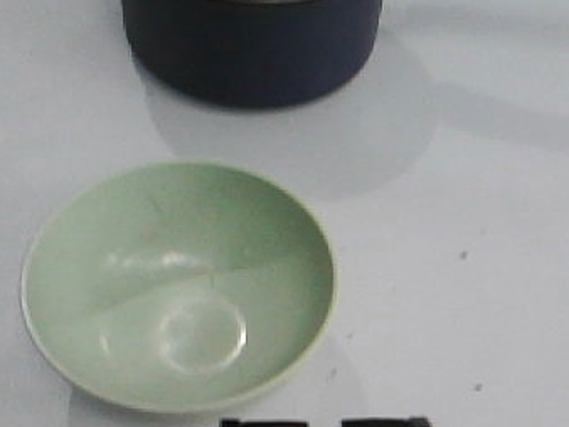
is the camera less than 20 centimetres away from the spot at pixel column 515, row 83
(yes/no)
No

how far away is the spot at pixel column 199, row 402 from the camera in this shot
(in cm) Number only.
38.3

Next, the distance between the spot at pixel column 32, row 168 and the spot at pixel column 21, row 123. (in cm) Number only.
3.5

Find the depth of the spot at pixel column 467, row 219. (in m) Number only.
0.461

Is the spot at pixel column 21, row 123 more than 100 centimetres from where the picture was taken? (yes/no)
No

